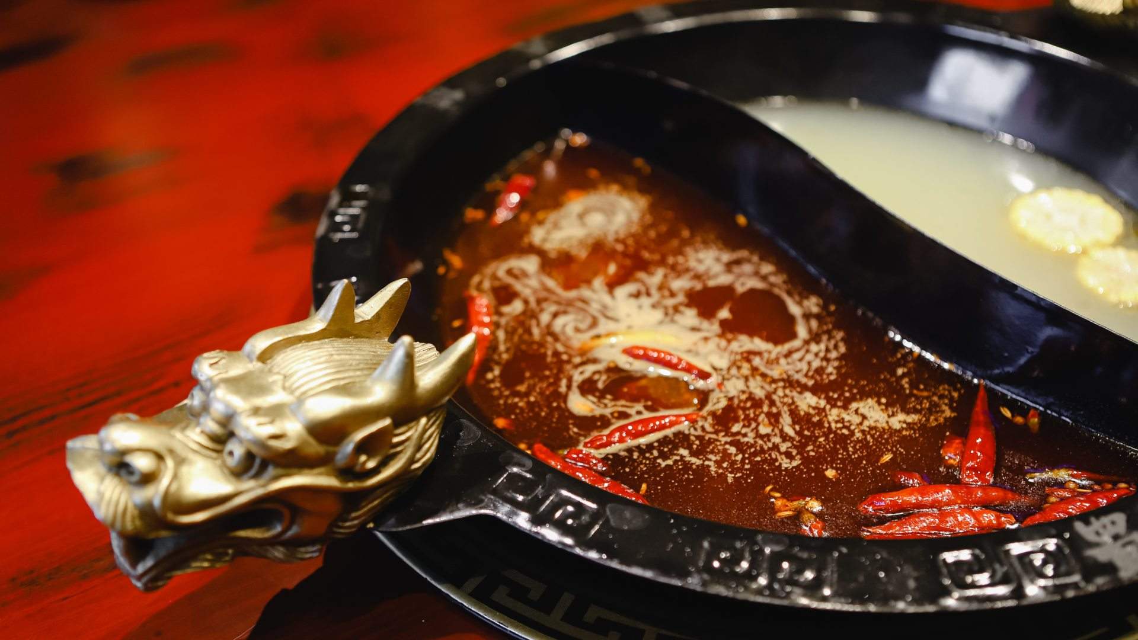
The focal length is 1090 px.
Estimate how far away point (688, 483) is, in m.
0.37
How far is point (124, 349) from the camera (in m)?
0.43
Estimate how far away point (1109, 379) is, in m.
0.38
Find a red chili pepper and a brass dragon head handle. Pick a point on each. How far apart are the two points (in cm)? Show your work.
Red chili pepper: pixel (937, 498), depth ≈ 36.2 cm
Brass dragon head handle: pixel (272, 441), depth ≈ 27.4 cm
Difference in the image plane ≈ 20.0 cm
Depth difference = 36.2 − 27.4 = 8.8 cm
Distance = √(difference in the image plane² + depth difference²) = √(20.0² + 8.8²) = 21.9 cm
